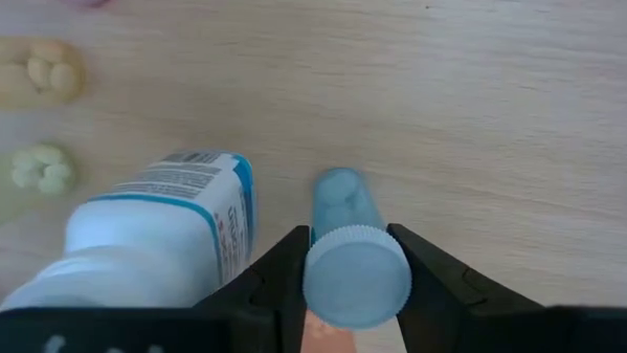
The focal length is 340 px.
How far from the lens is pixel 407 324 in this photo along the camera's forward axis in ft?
0.28

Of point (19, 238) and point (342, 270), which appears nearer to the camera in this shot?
point (342, 270)

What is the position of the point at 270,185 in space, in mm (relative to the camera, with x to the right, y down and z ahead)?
(-18, 4, 141)

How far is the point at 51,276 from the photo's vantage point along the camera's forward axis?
2.77 inches

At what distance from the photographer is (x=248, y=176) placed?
0.425 feet

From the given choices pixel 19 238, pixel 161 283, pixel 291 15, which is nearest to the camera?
pixel 161 283

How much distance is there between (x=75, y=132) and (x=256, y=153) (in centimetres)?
7.3

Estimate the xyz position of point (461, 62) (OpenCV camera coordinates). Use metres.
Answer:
(0.054, -0.042, 0.125)

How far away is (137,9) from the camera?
12.2 centimetres

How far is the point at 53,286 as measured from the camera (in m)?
0.07

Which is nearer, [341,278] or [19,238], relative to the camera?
[341,278]

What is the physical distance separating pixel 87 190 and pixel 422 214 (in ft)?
0.47

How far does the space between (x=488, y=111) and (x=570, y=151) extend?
0.128 feet

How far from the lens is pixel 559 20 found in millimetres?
120

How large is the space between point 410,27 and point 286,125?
2.26 inches

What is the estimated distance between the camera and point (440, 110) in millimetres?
131

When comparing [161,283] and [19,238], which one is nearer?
[161,283]

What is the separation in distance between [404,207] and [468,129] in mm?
40

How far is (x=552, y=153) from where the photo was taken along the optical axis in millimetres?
135

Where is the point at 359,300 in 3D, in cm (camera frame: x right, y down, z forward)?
(1.1, 3.0, 8.1)

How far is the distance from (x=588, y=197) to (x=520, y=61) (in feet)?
0.22

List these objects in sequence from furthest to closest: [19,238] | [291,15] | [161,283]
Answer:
[19,238]
[291,15]
[161,283]

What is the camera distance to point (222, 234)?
3.74 inches
